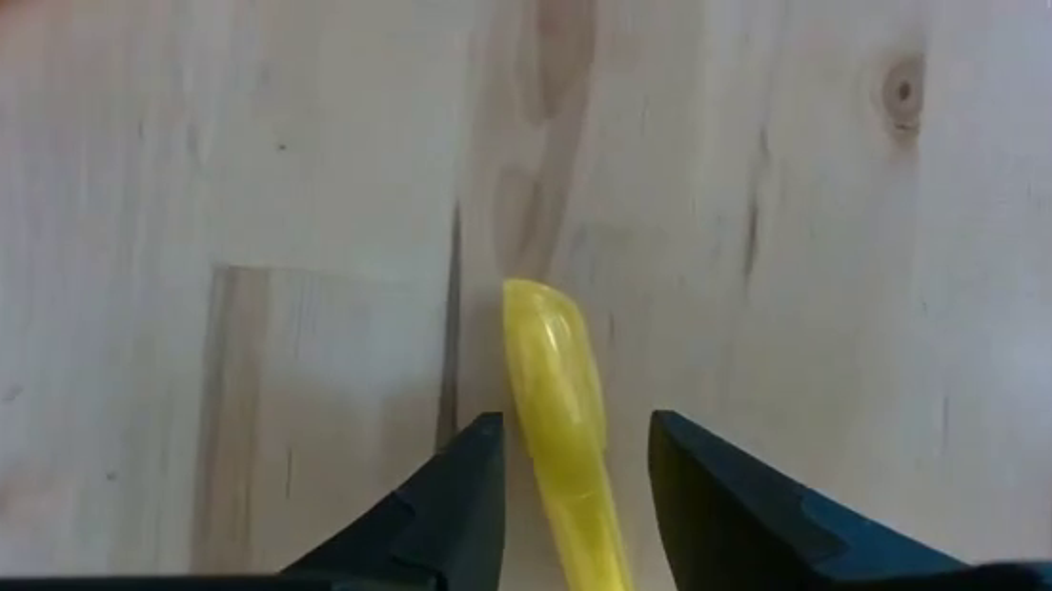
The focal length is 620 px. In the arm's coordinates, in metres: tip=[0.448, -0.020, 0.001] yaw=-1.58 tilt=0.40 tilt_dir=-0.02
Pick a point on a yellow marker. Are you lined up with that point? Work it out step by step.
Yellow marker: at (563, 429)
Where the gripper would land: (589, 441)
Gap right in the picture ~ -0.004 m
Gap up in the picture ~ 0.002 m
Picture right, in the arm's axes = (cos(yaw), sin(yaw)) = (cos(-1.58), sin(-1.58)) = (-0.009, -1.000)
Picture up, in the arm's axes = (-sin(yaw), cos(yaw)) = (1.000, -0.009)
Move = gap right * picture right + gap up * picture up = -0.004 * (-0.009, -1.000) + 0.002 * (1.000, -0.009) = (0.002, 0.004) m
Goal = tip + move = (0.448, -0.020) + (0.002, 0.004) = (0.450, -0.016) m
Length of the move = sqrt(0.002**2 + 0.004**2) = 0.004 m
Lined up (within 0.02 m)? 0.004 < 0.02, so yes
